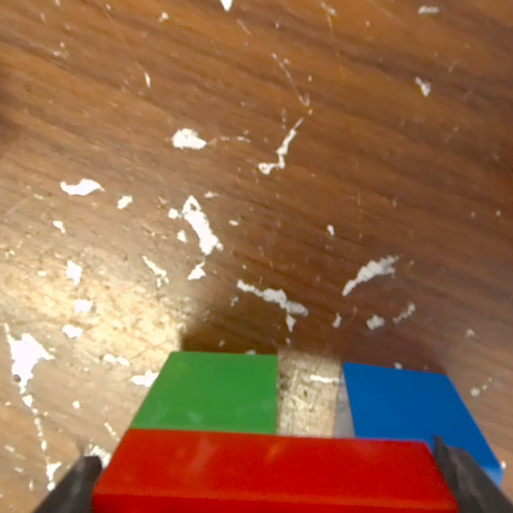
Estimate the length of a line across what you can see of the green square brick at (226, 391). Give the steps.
Physical size ~ 3.1 cm
Endpoints: (150, 389), (277, 394)
Apparent size = sqrt((277 - 150)**2 + (394 - 389)**2) = 127 px
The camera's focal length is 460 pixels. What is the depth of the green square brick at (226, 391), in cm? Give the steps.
Depth = focal length * physical size / apparent size = 460 * 3.1 / 127 = 11.2 cm
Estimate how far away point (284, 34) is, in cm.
12.2
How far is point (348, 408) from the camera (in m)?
0.12
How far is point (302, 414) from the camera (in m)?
0.14
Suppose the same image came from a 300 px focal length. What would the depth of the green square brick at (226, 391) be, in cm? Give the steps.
Depth = focal length * physical size / apparent size = 300 * 3.1 / 127 = 7.3 cm
